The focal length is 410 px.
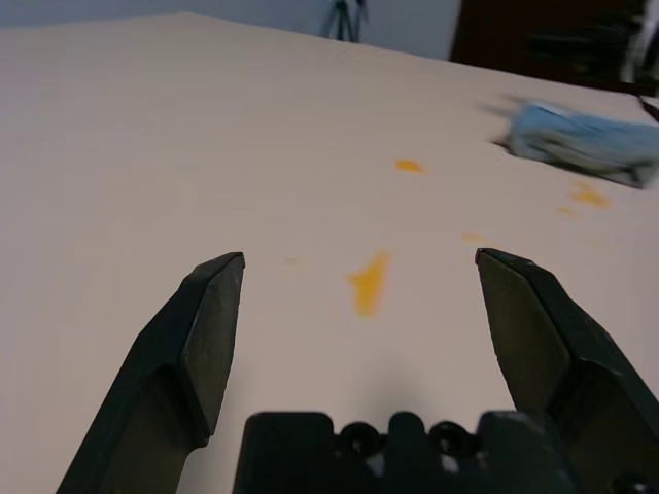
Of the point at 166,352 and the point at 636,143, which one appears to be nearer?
the point at 166,352

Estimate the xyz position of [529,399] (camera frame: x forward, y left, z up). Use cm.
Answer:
(9.2, -4.6, -3.4)

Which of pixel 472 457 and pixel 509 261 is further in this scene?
pixel 509 261

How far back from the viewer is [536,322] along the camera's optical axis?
0.093 m

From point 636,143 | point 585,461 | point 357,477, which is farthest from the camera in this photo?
point 636,143

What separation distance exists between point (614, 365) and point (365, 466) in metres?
0.053

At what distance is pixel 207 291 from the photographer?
0.318ft

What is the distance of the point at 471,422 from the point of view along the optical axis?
172 millimetres

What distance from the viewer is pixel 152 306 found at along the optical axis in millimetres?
204

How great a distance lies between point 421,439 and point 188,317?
0.175 ft

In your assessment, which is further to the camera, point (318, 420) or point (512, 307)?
point (512, 307)

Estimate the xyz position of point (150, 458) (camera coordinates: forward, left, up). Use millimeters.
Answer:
(74, 33, -39)

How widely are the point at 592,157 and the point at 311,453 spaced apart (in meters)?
0.437

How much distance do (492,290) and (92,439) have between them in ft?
0.339

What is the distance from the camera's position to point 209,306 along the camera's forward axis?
9.6 centimetres

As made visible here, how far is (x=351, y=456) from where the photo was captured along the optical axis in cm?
6.1

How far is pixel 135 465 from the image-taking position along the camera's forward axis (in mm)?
69

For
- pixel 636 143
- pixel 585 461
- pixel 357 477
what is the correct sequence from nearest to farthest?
pixel 357 477 → pixel 585 461 → pixel 636 143

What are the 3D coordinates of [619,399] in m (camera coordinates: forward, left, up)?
(0.073, -0.053, -0.027)

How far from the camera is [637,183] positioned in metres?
0.385

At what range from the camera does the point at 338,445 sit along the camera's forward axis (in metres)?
0.063

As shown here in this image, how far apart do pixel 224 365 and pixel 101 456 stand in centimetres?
4.3
